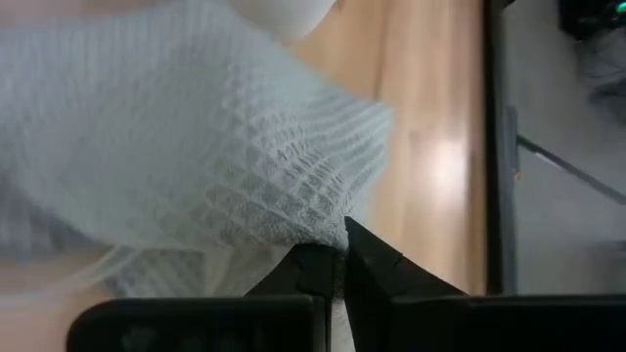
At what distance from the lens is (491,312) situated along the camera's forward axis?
1.40 inches

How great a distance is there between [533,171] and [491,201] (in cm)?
203.6

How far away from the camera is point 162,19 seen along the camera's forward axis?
15.3 cm

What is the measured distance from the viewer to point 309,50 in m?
0.257

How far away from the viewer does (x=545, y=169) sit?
2.012 metres

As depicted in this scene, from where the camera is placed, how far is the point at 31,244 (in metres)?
0.143

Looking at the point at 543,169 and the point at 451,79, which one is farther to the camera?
the point at 543,169

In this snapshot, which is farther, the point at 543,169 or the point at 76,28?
the point at 543,169

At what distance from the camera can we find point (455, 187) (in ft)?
0.968

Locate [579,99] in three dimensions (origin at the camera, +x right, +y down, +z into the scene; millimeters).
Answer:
(2119, -601, 2481)

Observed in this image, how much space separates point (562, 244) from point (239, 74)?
2.378 meters

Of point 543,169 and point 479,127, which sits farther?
point 543,169

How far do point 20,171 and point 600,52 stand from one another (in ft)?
13.165

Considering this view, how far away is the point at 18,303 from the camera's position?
143mm

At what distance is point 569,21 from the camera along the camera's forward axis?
8.553 ft

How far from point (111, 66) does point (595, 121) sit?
3.334 m

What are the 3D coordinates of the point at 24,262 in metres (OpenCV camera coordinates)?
(-0.133, 0.041, 0.146)
